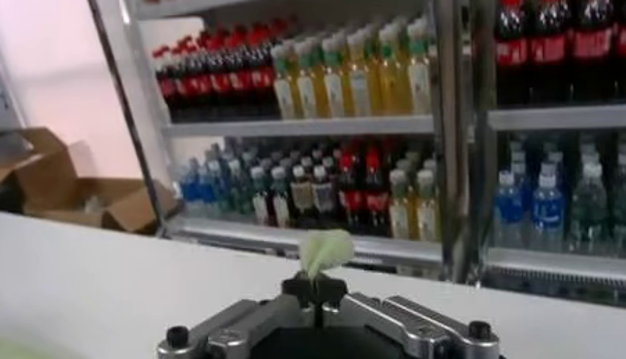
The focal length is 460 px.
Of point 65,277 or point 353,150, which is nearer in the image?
point 65,277

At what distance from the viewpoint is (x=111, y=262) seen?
521 mm

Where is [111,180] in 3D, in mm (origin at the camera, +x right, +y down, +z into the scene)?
(-1201, 8, 2706)

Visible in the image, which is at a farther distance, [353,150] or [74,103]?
[74,103]

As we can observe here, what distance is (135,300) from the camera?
44.4cm

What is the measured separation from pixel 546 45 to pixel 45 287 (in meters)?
0.943

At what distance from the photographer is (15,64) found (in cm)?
271.0

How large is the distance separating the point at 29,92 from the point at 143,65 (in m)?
1.087

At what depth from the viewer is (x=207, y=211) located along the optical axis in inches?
60.51

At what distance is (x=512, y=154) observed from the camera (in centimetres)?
114.7

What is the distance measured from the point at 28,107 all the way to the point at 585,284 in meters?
3.074

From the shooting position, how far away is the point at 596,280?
96.6 cm

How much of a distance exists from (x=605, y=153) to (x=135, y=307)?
1.055m

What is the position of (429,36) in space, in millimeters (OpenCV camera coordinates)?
(226, -278, 904)

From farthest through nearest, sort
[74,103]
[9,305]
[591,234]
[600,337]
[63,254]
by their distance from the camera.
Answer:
[74,103], [591,234], [63,254], [9,305], [600,337]

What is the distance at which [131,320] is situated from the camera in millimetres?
414

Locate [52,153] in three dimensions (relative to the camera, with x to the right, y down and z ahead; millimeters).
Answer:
(-1568, -158, 2712)

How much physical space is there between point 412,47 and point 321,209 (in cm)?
50.4

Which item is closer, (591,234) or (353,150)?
(591,234)

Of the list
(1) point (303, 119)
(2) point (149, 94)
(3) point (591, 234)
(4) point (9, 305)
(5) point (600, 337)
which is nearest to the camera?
(5) point (600, 337)

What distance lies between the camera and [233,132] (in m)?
1.323

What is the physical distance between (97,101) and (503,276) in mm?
2271

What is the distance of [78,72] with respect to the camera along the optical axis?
8.147 ft
